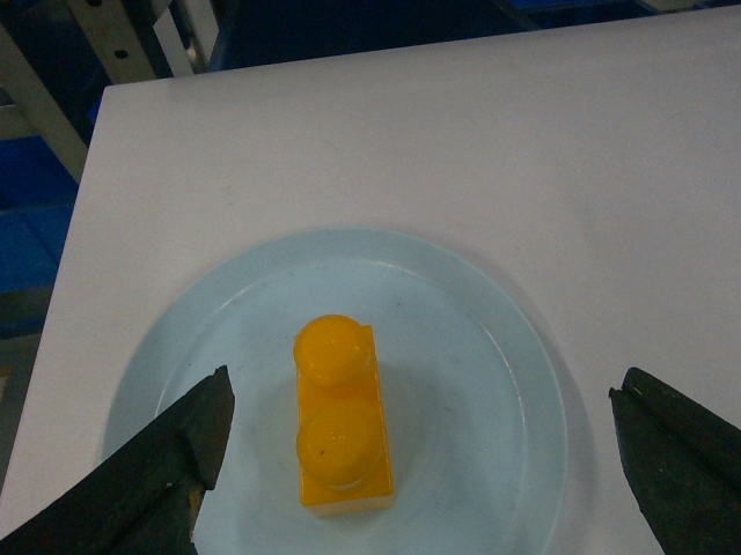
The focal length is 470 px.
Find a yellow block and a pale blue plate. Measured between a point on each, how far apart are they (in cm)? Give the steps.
Yellow block: pixel (338, 419), depth ≈ 14.4 cm
Pale blue plate: pixel (474, 337), depth ≈ 21.7 cm
Offset across the image ≈ 5.8 cm
Depth offset = 21.7 - 14.4 = 7.3 cm
Distance = √(offset across the image² + depth offset²) = √(5.8² + 7.3²) = 9.3 cm
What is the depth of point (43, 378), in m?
0.216
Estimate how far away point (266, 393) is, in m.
0.206
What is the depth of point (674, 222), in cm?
26.0
